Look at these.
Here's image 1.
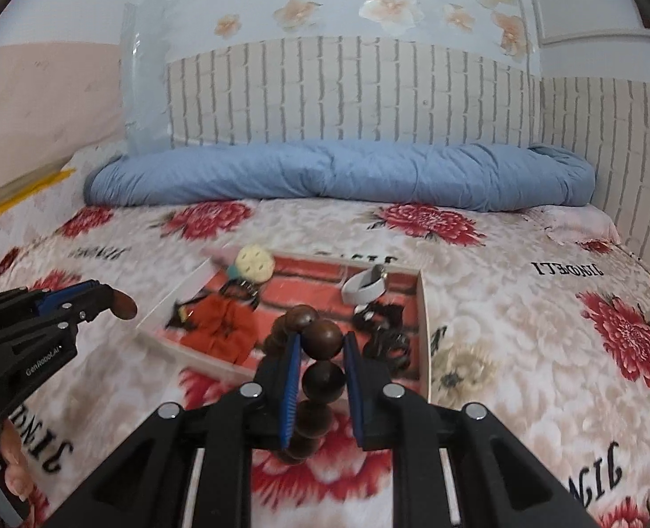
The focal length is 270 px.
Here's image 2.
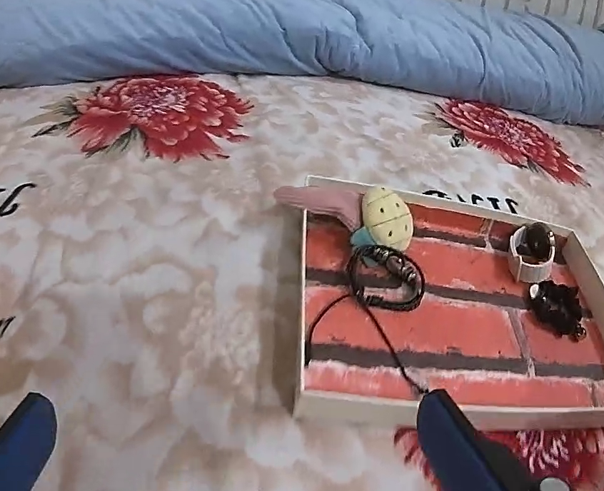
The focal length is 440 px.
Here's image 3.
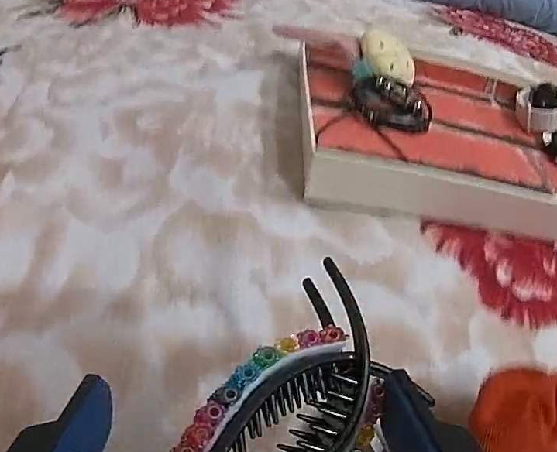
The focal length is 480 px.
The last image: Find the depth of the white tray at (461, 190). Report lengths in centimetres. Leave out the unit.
26.4

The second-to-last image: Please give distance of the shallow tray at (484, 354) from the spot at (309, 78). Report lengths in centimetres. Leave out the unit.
55.1

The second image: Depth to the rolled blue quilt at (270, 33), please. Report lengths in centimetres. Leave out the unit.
66.2

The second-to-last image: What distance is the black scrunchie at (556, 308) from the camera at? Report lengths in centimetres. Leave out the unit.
37.4

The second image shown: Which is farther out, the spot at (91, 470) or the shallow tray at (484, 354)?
shallow tray at (484, 354)

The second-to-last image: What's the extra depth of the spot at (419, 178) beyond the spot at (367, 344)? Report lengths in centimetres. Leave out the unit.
19.5

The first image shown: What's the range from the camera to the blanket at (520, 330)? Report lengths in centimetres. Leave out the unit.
30.2

